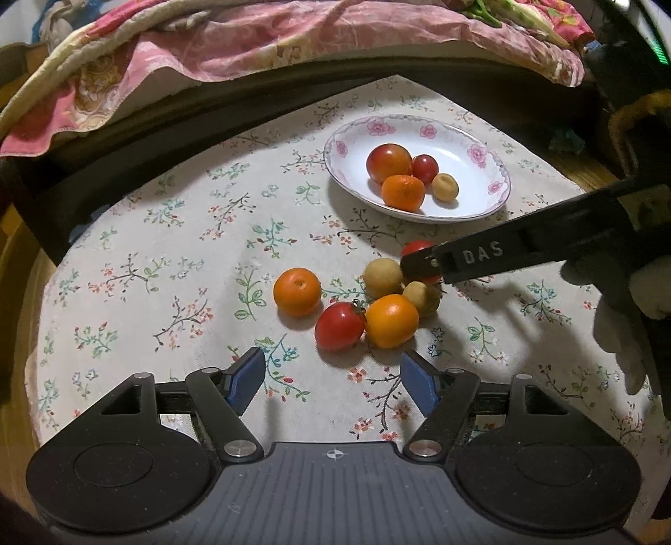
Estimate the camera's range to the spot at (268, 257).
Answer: 246 millimetres
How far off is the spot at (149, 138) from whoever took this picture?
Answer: 291 millimetres
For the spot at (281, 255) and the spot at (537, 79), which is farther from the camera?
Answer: the spot at (537, 79)
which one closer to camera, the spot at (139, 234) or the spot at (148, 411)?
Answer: the spot at (148, 411)
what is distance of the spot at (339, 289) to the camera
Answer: 229 millimetres
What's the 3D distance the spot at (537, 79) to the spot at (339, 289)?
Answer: 851 millimetres
